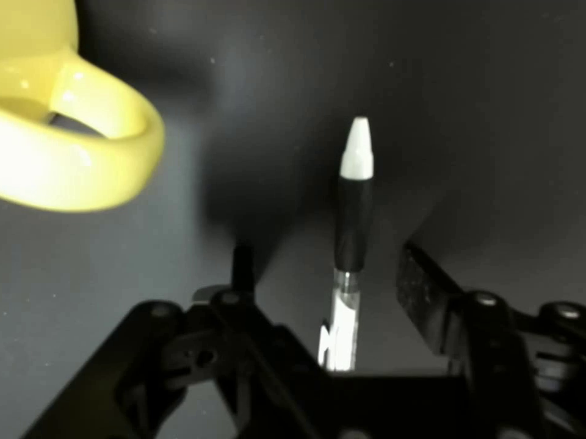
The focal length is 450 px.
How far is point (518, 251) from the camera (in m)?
0.166
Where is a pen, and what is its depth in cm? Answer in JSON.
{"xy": [356, 191], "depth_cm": 14.7}
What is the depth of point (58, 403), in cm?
8.5
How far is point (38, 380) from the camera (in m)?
0.200
